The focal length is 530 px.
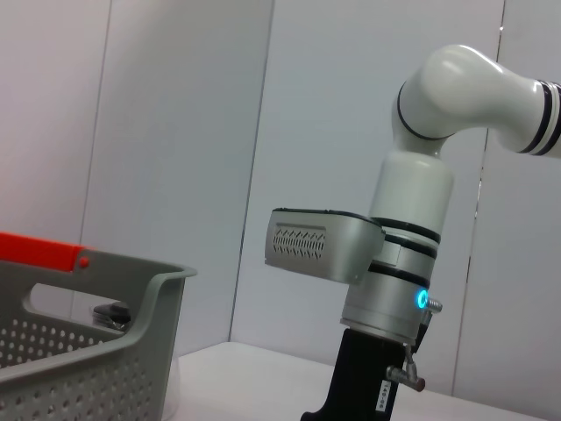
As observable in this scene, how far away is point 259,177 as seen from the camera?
3.167 ft

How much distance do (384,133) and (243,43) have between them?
0.280m

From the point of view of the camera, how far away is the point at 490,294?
0.838m

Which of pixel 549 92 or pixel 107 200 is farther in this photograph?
pixel 107 200

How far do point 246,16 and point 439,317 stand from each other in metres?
0.588

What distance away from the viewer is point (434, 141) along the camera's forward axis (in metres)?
0.471

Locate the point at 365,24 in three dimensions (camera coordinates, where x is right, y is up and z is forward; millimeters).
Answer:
(154, 326, 919)

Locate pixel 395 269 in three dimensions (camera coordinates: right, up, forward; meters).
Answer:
(0.098, -0.045, 0.432)

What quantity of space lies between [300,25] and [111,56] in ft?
1.410

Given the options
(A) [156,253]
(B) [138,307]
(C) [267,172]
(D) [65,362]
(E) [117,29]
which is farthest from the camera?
(C) [267,172]

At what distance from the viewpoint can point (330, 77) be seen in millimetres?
933

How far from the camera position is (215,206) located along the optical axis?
2.860 feet

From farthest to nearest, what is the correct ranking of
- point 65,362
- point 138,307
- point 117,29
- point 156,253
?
point 156,253, point 117,29, point 138,307, point 65,362

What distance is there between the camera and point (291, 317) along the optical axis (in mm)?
935

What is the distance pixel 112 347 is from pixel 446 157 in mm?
700

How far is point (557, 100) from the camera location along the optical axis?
0.443 m

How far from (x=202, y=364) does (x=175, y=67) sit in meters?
0.437

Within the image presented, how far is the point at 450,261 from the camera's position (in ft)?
2.815

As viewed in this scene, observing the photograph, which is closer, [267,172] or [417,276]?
[417,276]

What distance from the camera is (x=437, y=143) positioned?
0.472 metres

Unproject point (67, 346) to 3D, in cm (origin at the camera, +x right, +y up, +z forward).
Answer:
(-17.3, -11.0, 44.7)

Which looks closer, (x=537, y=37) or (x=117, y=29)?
(x=117, y=29)

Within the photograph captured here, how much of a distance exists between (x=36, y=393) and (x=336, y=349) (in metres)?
0.700
